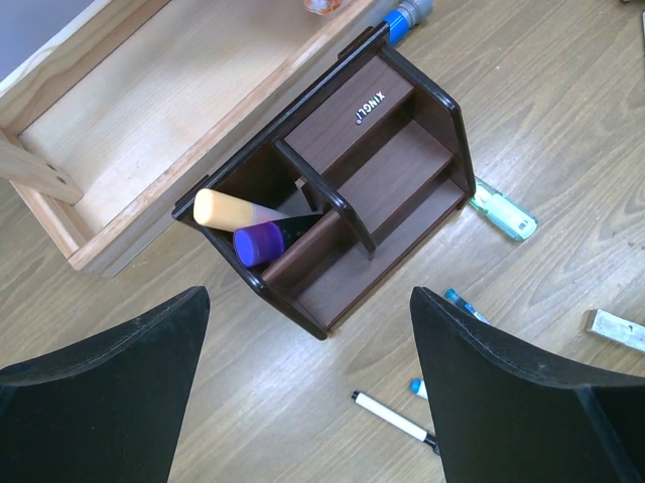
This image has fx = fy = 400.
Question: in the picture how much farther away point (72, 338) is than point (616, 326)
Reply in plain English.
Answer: The range offset of point (72, 338) beyond point (616, 326) is 7.5cm.

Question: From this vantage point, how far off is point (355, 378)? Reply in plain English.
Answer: The distance between the camera and point (355, 378) comes out to 36.3cm.

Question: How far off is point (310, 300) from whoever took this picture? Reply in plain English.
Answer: The z-distance from the camera to point (310, 300) is 33.7cm.

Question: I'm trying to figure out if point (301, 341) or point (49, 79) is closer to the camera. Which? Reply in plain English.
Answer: For point (301, 341) versus point (49, 79), closer to the camera is point (301, 341).

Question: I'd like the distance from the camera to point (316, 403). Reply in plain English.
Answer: From where the picture was taken, point (316, 403) is about 36.3cm away.

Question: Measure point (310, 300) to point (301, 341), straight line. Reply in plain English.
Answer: Going straight from point (310, 300) to point (301, 341) covers 6.1cm.

